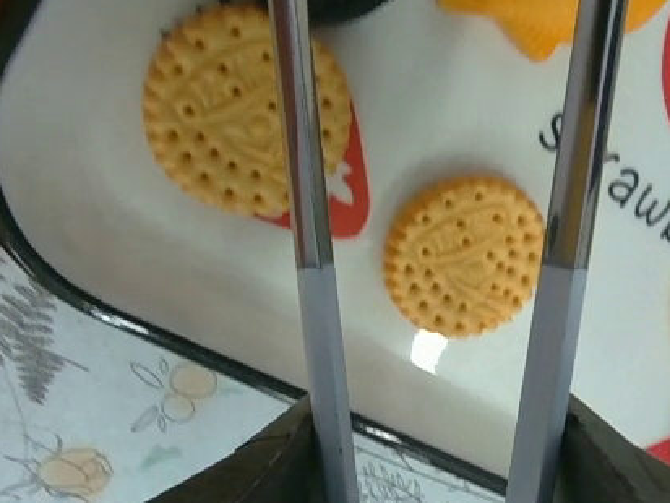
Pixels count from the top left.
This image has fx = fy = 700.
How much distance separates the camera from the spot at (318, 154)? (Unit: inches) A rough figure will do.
About 5 in
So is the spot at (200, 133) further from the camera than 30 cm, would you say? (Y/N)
N
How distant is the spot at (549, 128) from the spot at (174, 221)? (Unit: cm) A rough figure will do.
About 11 cm
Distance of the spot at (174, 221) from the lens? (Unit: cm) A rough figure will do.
About 19 cm
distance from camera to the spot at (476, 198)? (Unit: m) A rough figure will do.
About 0.19 m
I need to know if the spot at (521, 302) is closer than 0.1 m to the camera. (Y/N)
N
